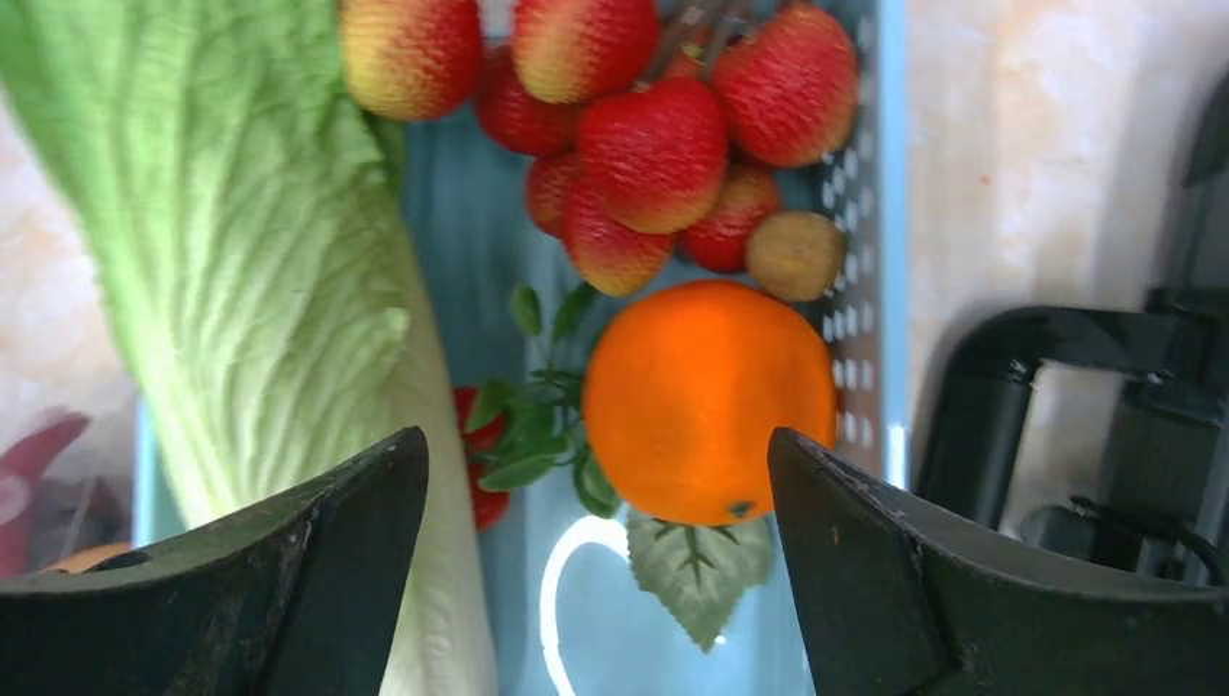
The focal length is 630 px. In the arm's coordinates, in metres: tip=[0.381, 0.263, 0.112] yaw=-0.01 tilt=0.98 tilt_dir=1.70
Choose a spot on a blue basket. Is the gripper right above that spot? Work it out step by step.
Blue basket: at (590, 641)
Where the gripper would land: (620, 434)
Gap right in the picture ≈ -0.025 m
Gap up in the picture ≈ -0.082 m
Picture right, in the arm's axes = (cos(yaw), sin(yaw)) = (cos(-0.01), sin(-0.01)) = (1.000, -0.010)
Picture up, in the arm's axes = (-sin(yaw), cos(yaw)) = (0.010, 1.000)
Move = gap right × picture right + gap up × picture up = -0.025 × (1.000, -0.010) + (-0.082) × (0.010, 1.000) = (-0.026, -0.082) m
Goal = tip + move = (0.381, 0.263) + (-0.026, -0.082) = (0.355, 0.181) m
Length of the move = √((-0.026)² + (-0.082)²) = 0.086 m
Lined up (within 0.02 m)? 0.086 ≥ 0.02, so no
